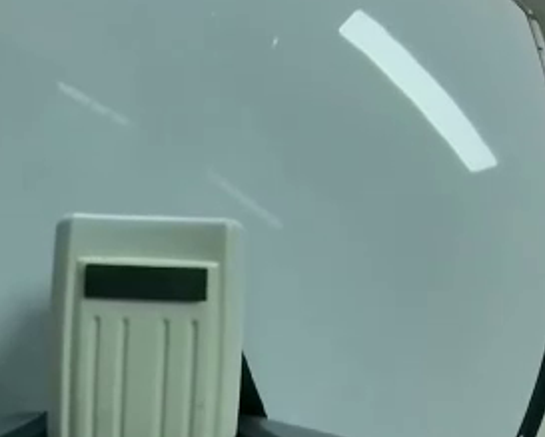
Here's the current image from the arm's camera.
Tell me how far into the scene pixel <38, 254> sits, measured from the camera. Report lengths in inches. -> 5.0 in
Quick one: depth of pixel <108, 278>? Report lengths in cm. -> 6.7 cm
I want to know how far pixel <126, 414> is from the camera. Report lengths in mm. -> 58 mm
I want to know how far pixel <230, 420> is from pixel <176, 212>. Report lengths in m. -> 0.119 m
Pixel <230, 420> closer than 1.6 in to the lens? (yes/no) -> no
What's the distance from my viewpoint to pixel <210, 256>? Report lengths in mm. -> 78 mm
